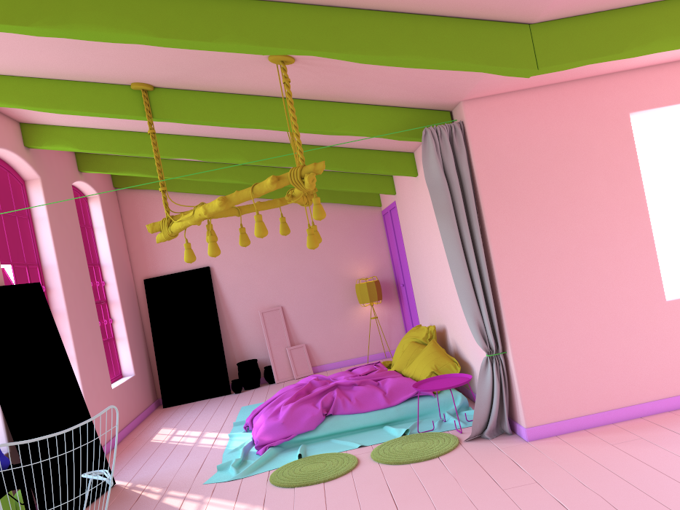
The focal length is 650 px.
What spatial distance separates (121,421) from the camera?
8998 mm

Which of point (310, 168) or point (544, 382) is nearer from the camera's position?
point (310, 168)

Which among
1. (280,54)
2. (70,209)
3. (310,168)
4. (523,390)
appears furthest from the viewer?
(70,209)

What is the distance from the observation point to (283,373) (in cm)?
1106

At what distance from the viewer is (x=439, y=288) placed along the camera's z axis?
7.85m

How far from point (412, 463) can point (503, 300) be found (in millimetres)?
1580

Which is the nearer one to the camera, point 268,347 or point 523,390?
point 523,390

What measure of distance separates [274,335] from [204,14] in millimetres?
7970

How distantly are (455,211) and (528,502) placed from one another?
242cm

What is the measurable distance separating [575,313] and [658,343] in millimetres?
771

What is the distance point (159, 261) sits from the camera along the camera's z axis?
11241 millimetres

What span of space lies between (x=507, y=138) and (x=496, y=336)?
170 centimetres

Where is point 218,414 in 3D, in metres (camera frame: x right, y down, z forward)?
(-1.77, 2.31, 9.31)

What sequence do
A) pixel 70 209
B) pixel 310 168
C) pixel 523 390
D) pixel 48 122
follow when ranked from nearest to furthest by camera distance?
pixel 310 168
pixel 523 390
pixel 48 122
pixel 70 209

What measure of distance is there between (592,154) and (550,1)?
2337 millimetres

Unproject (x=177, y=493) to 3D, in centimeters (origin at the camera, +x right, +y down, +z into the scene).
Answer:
(-150, 220, 590)

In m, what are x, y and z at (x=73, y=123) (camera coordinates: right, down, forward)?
(-3.05, -1.50, 7.41)

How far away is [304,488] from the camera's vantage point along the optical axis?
5.34 metres

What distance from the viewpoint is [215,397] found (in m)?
10.8

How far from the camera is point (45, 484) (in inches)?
220

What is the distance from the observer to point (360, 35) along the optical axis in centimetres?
373

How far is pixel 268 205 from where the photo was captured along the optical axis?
5861mm

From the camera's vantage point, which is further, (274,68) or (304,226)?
(304,226)
